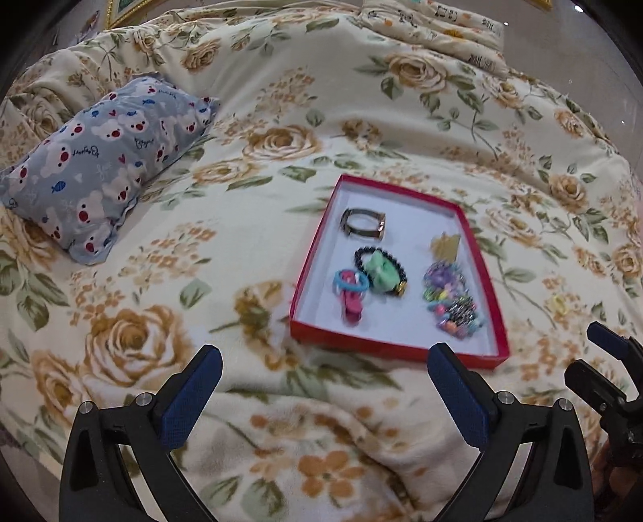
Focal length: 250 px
Operator: Let me know the depth of the point at (306, 142). I need it in meters. Return JSON.
Robot: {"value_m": 0.529}
Operator: Let me know the depth of the point at (384, 185). I need it in meters. Return JSON.
Robot: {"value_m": 0.385}
Operator: Let me know the depth of the point at (449, 99). I need it in meters. Return JSON.
Robot: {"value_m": 0.455}
Operator: Let me know the depth of the point at (193, 165). I need it in meters. Return JSON.
Robot: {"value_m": 0.497}
Operator: Let me know the depth of the point at (349, 215). I need it in meters. Return JSON.
Robot: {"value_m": 0.346}
Operator: Let me know the depth of the point at (431, 177). I need it in meters. Return JSON.
Robot: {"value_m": 0.473}
